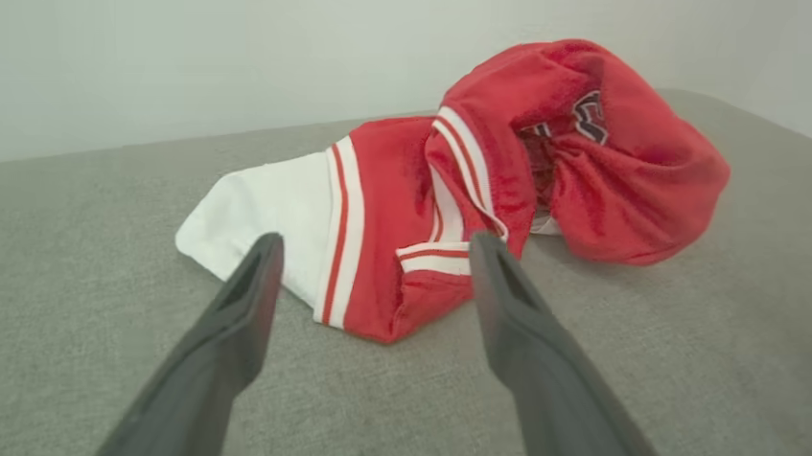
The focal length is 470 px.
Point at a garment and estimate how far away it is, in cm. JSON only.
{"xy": [553, 150], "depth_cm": 28.2}
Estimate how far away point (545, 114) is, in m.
0.268
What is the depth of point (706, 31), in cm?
76.0
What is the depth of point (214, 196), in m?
0.261
